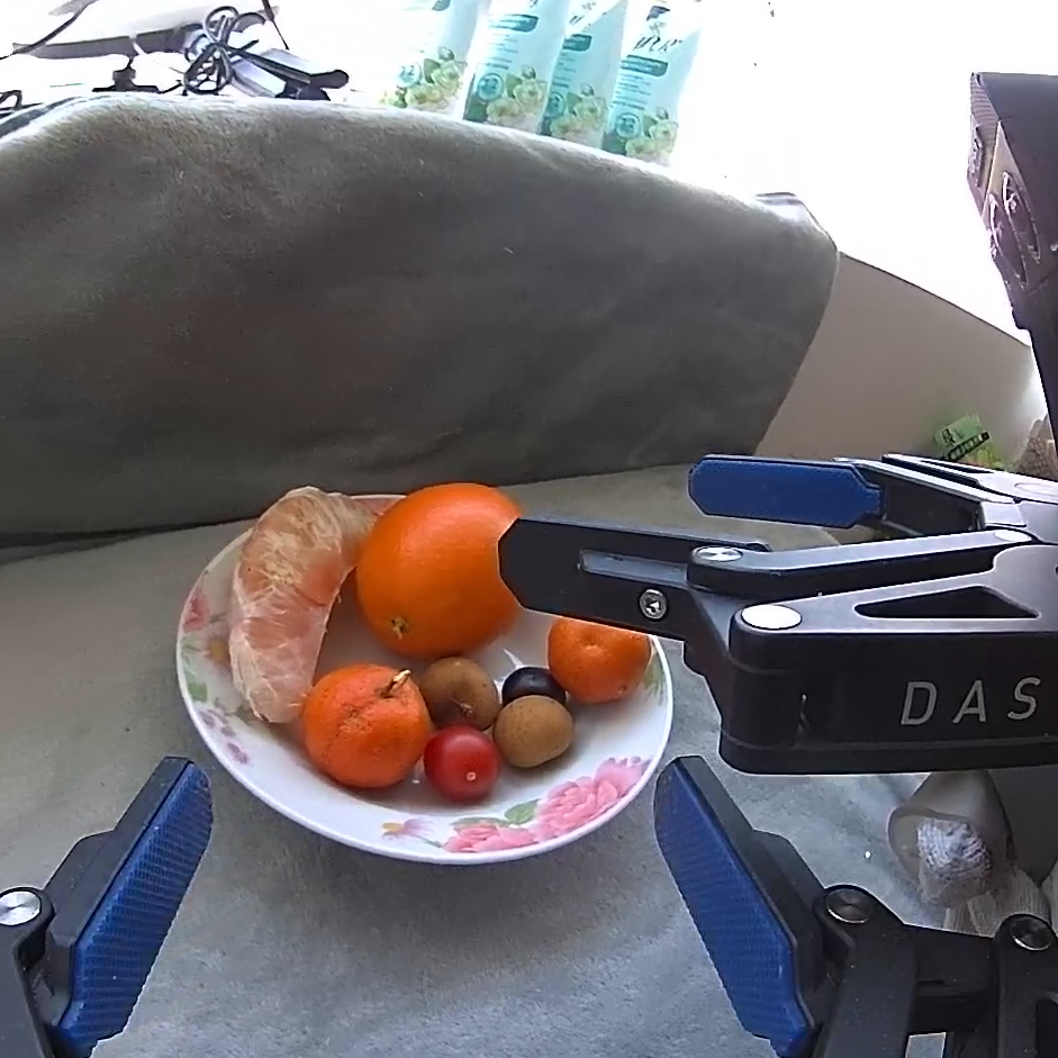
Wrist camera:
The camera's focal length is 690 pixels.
I'm curious how wide the red tomato is. Report lengths in mm. Digits only.
Answer:
26
Taking depth into account, what's the distance between the grey blanket at pixel (143, 313) and the red tomato at pixel (461, 759)? Report lengths in mm. Digits only.
Answer:
200
what is distance of the grey blanket at pixel (143, 313) to the camera
Report lengths in mm. Digits only.
Answer:
233
